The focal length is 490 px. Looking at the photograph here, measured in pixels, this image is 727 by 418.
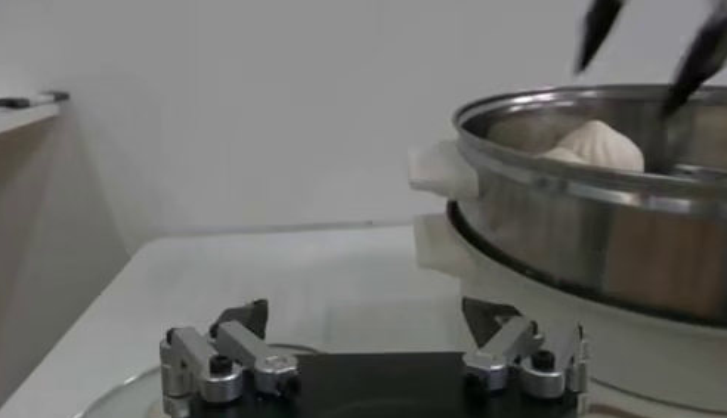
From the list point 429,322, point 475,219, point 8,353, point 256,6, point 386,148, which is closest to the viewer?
point 475,219

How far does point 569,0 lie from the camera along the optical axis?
614 mm

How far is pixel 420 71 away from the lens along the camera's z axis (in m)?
0.645

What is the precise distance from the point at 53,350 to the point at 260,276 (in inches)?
8.98

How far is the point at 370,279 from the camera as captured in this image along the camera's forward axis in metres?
0.577

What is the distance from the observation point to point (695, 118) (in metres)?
0.434

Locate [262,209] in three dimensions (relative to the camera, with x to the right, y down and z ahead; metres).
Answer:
(-0.150, 0.000, 0.709)

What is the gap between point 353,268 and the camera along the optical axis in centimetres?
60.5

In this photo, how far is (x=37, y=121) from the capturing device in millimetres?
650

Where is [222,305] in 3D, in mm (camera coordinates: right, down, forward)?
(-159, 107, 541)

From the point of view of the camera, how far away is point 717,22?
0.274 meters

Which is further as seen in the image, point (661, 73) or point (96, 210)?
point (96, 210)

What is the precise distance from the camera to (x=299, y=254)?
64.5 cm

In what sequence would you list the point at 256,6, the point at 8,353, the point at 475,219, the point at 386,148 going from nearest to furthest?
1. the point at 475,219
2. the point at 256,6
3. the point at 386,148
4. the point at 8,353

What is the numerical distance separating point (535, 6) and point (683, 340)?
1.619 ft

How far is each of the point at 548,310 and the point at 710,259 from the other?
3.38 inches

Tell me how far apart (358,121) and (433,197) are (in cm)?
15.5

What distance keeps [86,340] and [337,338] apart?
0.262 meters

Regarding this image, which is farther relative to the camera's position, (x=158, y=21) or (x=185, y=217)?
(x=185, y=217)

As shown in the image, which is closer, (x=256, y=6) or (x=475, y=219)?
(x=475, y=219)

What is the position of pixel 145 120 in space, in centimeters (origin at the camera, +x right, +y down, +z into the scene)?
(-30.4, -12.3, 65.7)

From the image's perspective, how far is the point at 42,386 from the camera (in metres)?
0.429

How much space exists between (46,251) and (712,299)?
81.3 centimetres
